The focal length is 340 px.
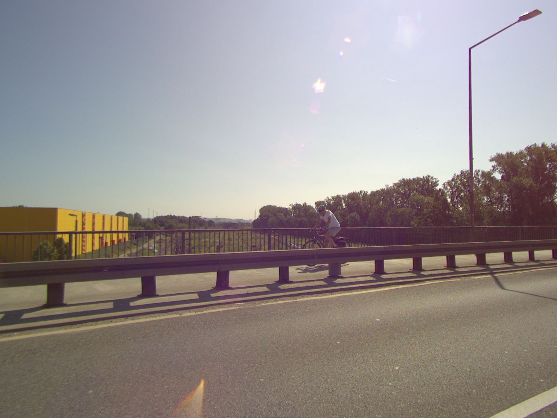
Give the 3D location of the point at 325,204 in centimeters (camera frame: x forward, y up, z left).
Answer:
(985, 12, -134)

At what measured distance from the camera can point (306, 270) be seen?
26.8 ft

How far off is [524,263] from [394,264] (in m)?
3.93

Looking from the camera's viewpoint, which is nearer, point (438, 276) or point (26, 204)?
point (438, 276)

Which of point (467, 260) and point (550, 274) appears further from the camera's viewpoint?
point (467, 260)

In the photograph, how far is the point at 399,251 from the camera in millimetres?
8264

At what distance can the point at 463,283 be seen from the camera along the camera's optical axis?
288 inches

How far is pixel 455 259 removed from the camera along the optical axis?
34.5 ft

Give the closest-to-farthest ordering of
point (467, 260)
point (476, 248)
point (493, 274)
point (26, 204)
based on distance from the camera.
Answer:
point (493, 274) → point (476, 248) → point (467, 260) → point (26, 204)

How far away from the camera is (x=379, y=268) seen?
8236 millimetres

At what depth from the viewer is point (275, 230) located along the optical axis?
1006 centimetres

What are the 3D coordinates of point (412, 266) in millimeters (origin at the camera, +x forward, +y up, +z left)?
(8893, -1425, -3448)

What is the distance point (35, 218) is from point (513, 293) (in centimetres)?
9499

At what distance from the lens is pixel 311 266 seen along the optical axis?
879 cm

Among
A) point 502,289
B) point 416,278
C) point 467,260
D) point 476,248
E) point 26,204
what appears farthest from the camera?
point 26,204

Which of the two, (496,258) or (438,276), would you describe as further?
(496,258)

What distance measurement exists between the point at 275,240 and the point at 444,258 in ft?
15.6

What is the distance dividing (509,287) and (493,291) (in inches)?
26.1

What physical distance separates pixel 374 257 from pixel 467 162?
9206 mm

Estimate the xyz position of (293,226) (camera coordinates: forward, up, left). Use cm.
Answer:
(1028, -50, -45)

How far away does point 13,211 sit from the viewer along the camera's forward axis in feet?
256

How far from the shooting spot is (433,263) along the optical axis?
9.46m

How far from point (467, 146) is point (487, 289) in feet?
32.1
